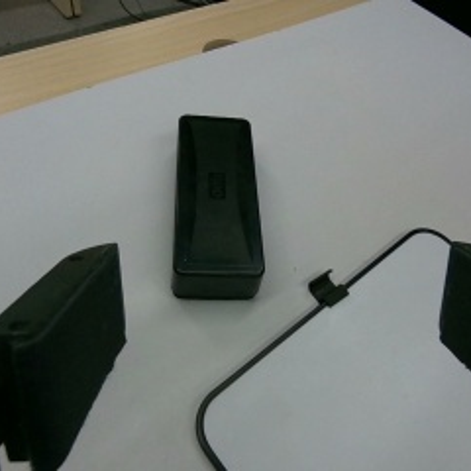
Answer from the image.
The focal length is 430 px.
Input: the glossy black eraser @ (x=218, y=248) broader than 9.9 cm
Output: No.
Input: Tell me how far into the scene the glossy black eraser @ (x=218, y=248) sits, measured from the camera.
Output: Estimated at 23.1 cm.
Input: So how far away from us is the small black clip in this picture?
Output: Depth: 25.2 cm.
